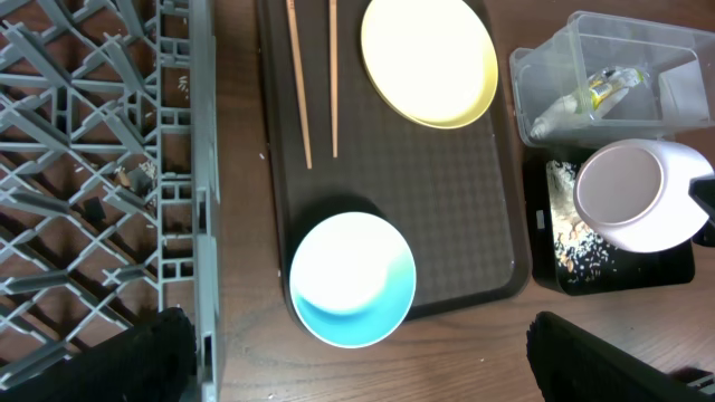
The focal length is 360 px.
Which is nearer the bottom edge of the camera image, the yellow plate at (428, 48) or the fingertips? the fingertips
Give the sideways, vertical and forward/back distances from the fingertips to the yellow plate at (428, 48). right: 3.3 inches, up: 1.8 inches, forward: 16.2 inches
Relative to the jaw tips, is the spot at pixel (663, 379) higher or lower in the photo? lower
